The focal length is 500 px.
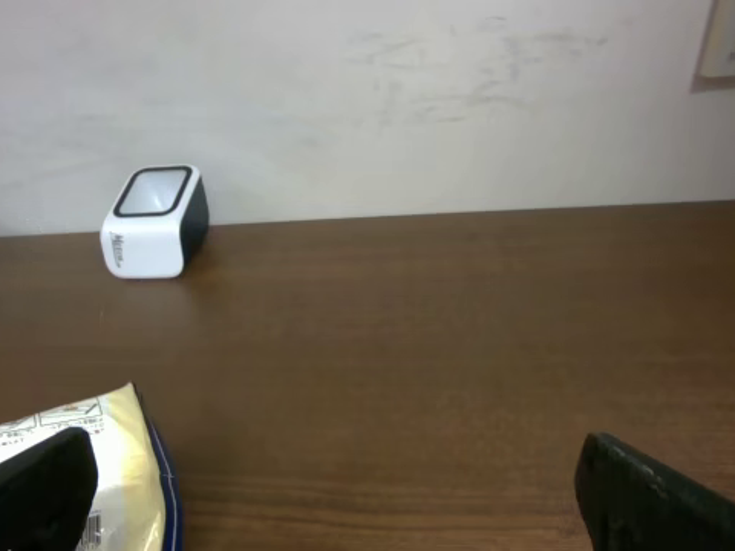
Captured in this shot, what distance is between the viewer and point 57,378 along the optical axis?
385 millimetres

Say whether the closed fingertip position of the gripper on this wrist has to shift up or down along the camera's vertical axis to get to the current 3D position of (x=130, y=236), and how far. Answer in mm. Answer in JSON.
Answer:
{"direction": "up", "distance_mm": 75}

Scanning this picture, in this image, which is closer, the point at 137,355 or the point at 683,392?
the point at 683,392

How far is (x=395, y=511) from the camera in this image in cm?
27.5

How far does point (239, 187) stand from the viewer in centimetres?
62.2

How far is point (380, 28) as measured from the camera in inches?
20.95

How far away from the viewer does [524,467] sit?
0.297 meters

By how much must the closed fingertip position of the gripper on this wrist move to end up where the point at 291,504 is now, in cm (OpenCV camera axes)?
(-3.7, 9.6, 18.5)

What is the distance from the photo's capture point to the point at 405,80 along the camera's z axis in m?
0.558

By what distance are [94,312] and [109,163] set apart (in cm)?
23.5

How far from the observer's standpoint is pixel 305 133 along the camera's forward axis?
589mm

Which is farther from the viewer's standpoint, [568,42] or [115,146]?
[115,146]

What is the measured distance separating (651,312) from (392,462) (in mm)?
265

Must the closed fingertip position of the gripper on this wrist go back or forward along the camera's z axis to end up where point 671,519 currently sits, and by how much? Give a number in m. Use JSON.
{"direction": "back", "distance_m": 0.022}

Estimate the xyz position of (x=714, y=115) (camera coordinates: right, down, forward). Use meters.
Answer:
(0.385, -0.178, 0.576)

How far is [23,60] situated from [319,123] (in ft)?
1.159

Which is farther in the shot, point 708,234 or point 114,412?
point 708,234

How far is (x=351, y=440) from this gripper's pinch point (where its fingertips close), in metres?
0.237

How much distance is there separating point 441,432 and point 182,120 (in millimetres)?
471

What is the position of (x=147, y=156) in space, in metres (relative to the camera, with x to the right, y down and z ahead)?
(-0.276, -0.149, 0.604)

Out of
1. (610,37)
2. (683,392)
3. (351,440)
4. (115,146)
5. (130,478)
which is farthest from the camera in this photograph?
(115,146)

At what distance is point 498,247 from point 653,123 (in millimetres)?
234

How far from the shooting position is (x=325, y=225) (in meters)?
0.620

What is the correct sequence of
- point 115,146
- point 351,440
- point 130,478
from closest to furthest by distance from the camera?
point 130,478
point 351,440
point 115,146

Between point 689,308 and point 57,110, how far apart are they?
70.1cm

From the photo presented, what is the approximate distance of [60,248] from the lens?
2.005 ft

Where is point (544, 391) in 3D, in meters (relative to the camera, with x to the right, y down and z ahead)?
(0.121, 0.080, 0.352)
